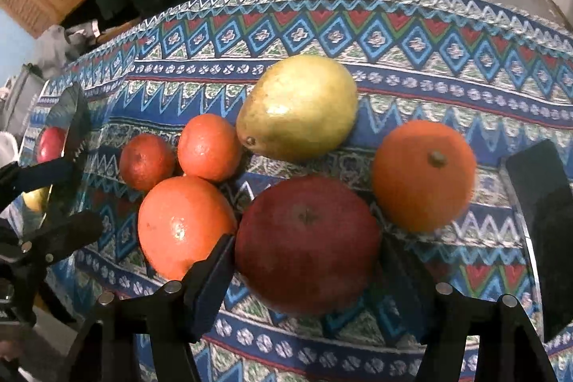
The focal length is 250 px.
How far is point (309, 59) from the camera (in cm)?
12.8
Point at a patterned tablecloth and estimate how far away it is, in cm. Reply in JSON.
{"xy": [398, 38], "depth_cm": 18.1}
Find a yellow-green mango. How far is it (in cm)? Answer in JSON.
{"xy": [299, 110], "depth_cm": 12.1}
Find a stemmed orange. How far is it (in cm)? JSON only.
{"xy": [422, 174], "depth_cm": 10.9}
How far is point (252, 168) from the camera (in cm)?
17.7
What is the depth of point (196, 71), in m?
0.205
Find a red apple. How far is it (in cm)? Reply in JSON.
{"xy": [307, 245], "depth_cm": 9.0}
